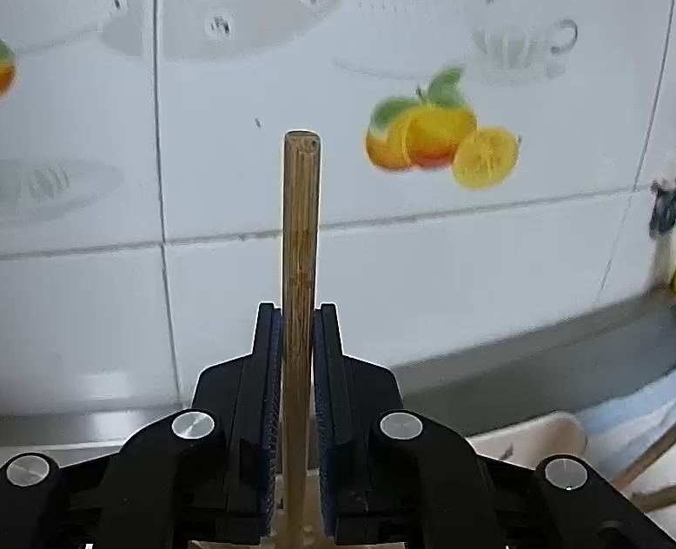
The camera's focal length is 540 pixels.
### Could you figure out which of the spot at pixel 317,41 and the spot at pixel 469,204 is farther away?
The farther one is the spot at pixel 469,204.

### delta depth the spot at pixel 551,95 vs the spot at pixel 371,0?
Around 6.6 cm deeper.

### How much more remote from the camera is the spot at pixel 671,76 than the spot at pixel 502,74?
My estimate is 5.3 cm.

